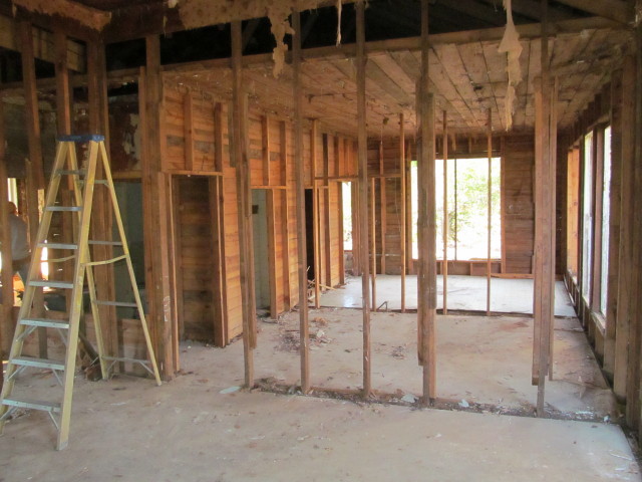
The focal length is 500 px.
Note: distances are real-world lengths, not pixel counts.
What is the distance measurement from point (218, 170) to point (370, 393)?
2.87 m

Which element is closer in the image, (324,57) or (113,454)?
(113,454)

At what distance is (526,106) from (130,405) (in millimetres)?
5739

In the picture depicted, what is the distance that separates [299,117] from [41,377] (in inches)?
128

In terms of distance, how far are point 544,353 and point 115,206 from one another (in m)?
3.40

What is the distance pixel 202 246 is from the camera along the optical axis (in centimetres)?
558

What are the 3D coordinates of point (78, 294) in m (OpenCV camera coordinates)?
(-1.61, 0.36, 3.33)

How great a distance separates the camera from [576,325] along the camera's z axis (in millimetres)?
6027

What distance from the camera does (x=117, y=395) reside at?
405 centimetres

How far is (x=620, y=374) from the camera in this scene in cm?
355

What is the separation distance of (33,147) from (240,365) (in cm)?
267

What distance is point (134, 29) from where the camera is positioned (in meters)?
4.11

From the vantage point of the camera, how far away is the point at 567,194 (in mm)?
8578

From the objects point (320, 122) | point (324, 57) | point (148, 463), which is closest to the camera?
point (148, 463)

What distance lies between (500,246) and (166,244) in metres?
7.58

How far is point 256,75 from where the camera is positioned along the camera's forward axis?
4418 millimetres

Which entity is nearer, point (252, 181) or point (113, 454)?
point (113, 454)

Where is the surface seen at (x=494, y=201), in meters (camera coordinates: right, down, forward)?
(4.08, -0.93, 11.78)

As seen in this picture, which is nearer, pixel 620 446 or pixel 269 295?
pixel 620 446

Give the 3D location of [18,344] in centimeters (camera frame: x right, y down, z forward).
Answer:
(-208, 71, 343)

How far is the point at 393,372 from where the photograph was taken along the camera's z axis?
453 cm

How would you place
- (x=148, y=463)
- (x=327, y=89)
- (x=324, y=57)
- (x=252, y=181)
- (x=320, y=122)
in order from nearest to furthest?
(x=148, y=463) < (x=324, y=57) < (x=327, y=89) < (x=252, y=181) < (x=320, y=122)

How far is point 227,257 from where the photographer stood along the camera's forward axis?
554cm
